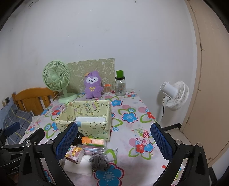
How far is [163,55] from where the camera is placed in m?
0.68

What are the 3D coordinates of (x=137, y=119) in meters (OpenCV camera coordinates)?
(0.112, 0.102, 0.400)

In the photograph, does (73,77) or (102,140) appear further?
(73,77)

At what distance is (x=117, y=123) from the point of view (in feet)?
1.25

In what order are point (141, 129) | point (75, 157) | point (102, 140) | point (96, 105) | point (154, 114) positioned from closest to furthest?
1. point (75, 157)
2. point (102, 140)
3. point (141, 129)
4. point (96, 105)
5. point (154, 114)

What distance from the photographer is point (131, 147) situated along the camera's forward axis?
0.868 feet

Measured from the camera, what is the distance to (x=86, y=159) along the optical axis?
0.20 m

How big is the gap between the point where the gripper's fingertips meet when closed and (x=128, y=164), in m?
0.18

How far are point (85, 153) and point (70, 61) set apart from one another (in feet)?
2.30

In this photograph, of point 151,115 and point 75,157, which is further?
point 151,115

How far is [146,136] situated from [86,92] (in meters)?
0.50

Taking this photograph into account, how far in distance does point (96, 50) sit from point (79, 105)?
488 millimetres

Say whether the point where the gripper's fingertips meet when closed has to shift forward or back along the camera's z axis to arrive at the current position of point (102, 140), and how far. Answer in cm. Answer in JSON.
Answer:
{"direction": "forward", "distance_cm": 11.3}

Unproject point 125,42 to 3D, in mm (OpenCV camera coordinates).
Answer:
(98, -465, 619)

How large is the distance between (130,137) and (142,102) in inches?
11.48

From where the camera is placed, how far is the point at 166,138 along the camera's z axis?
2.72 inches

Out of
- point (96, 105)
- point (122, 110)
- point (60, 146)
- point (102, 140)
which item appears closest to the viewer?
point (60, 146)

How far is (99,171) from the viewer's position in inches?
7.26

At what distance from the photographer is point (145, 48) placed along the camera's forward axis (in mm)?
649

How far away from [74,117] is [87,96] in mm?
263

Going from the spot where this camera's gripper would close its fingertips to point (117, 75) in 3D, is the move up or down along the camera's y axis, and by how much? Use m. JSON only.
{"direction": "up", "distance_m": 0.194}

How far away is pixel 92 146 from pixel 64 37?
0.83 m

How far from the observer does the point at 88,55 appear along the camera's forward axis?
643mm

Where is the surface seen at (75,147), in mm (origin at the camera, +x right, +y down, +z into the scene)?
(-116, 148, 216)

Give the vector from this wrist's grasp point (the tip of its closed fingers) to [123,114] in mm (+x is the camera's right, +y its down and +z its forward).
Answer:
(48, 49, 315)

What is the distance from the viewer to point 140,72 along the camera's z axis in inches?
29.06

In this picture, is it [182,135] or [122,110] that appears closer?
[122,110]
